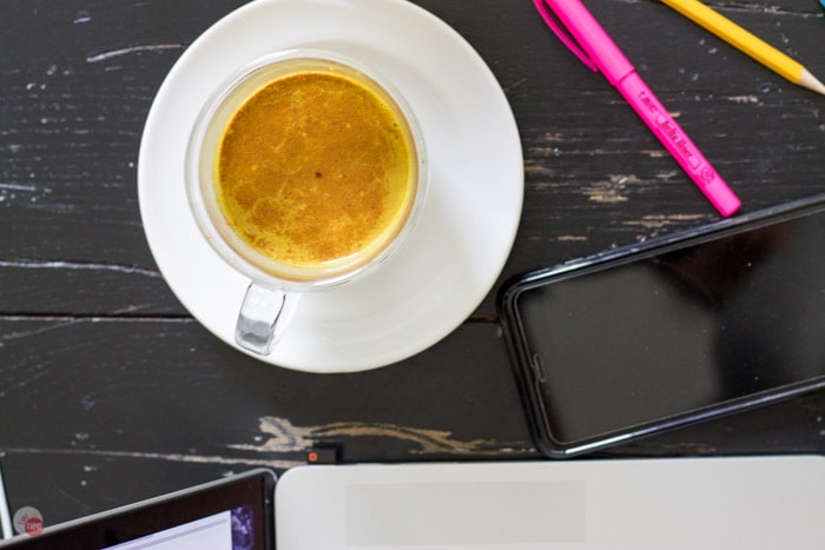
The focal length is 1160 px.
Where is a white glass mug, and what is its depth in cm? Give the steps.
Position in the image: (245, 254)
Opposite edges: (259, 353), (321, 52)
Span in pixels = sqrt((321 - 259)^2 + (353 - 52)^2) = 307 px
Actual span ≈ 12.4 cm
Depth = focal length * actual span / span in pixels = 1160 * 12.4 / 307 = 46.9 cm
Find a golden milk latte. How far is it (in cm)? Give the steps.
Position in the image: (317, 171)
Opposite edges: (294, 279), (338, 67)
Span in pixels = sqrt((338 - 294)^2 + (279 - 67)^2) = 217 px
Actual span ≈ 8.9 cm
Depth = focal length * actual span / span in pixels = 1160 * 8.9 / 217 = 47.6 cm
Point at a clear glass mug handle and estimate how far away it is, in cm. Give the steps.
Position in the image: (264, 318)
Opposite edges: (246, 349), (278, 290)
Span in pixels = sqrt((278 - 246)^2 + (349 - 290)^2) = 67 px
Actual span ≈ 2.6 cm
Depth = focal length * actual span / span in pixels = 1160 * 2.6 / 67 = 45.0 cm
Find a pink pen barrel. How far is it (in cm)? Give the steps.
Position in the image: (678, 144)
Opposite edges: (624, 78), (733, 212)
Span in pixels = sqrt((733 - 624)^2 + (212 - 78)^2) = 173 px
Actual span ≈ 7.4 cm
Depth = focal length * actual span / span in pixels = 1160 * 7.4 / 173 = 49.6 cm
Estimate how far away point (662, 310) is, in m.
0.506
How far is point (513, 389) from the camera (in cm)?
51.3
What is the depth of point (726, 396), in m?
0.507
